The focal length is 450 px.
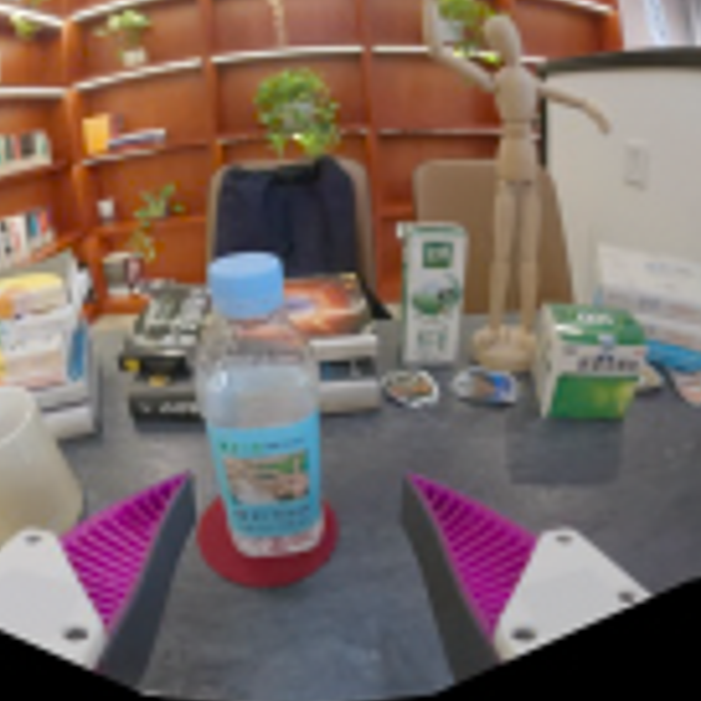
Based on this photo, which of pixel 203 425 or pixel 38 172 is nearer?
pixel 203 425

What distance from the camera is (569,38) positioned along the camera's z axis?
1.949 metres

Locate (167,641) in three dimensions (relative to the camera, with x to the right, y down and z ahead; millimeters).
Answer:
(-90, 160, 188)

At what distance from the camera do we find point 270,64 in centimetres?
194.6

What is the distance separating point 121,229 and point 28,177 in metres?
0.614

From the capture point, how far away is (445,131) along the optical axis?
2.118 m

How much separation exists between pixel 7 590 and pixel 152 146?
2424mm

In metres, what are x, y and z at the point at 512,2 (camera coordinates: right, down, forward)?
(0.952, -1.784, 1.729)

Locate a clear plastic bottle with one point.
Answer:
(260, 425)

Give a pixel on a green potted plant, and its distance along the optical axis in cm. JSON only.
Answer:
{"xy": [301, 110], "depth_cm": 189.3}

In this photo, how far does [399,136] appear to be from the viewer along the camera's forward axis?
2185 mm

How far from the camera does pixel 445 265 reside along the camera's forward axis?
39.8 centimetres

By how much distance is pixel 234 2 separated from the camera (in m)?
1.747

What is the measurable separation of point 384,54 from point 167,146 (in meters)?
1.240

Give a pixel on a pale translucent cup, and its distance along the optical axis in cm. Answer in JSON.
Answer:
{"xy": [7, 466], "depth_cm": 19.7}

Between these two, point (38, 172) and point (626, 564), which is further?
point (38, 172)

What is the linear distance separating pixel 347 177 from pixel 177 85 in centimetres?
169.5

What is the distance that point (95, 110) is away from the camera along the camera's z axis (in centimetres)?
193.6

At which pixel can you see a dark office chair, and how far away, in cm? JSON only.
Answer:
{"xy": [291, 224], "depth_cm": 95.7}

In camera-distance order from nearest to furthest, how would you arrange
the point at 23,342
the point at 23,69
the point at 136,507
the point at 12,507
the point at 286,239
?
1. the point at 136,507
2. the point at 12,507
3. the point at 23,342
4. the point at 286,239
5. the point at 23,69

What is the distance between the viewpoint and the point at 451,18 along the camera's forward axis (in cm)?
170.2
